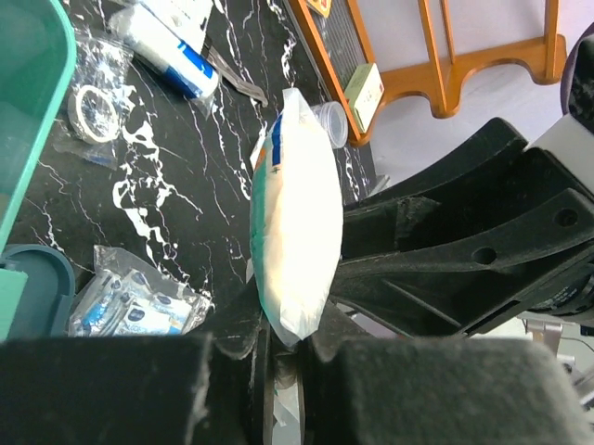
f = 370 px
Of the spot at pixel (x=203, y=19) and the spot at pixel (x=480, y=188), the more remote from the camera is the spot at pixel (x=203, y=19).
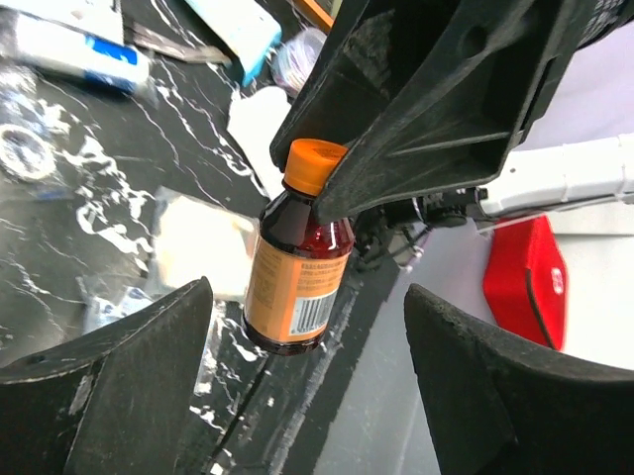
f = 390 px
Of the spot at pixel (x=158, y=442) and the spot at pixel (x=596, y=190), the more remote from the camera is the spot at pixel (x=596, y=190).
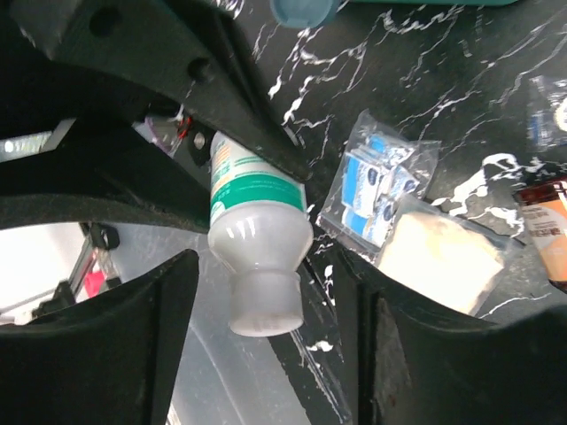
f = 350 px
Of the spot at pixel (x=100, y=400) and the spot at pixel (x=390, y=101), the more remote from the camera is the spot at pixel (x=390, y=101).
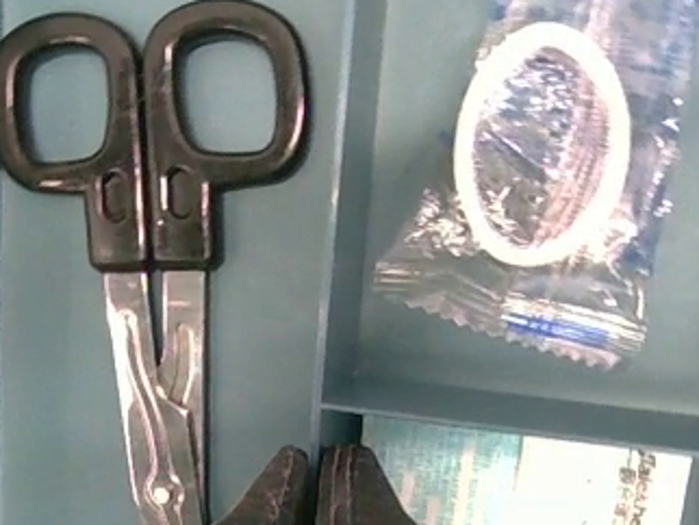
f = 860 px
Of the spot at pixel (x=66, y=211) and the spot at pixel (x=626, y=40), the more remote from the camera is the spot at pixel (x=66, y=211).
